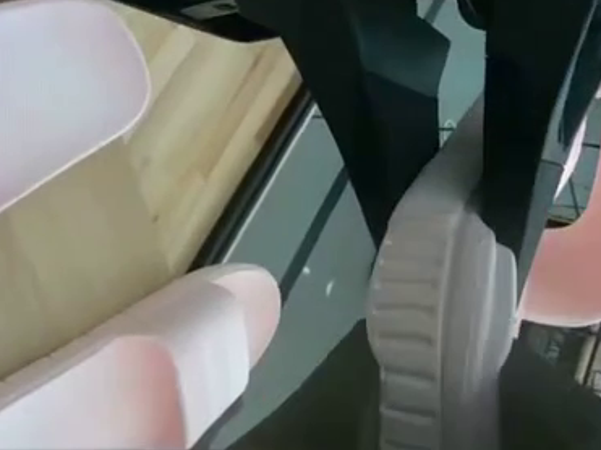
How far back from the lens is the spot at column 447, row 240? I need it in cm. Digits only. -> 8.6
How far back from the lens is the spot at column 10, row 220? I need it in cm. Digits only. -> 30.9
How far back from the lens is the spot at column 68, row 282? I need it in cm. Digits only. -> 33.7
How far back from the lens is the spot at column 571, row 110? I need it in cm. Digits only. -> 9.5
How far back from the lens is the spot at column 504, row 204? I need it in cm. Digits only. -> 9.4
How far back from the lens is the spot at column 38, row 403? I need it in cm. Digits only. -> 30.3
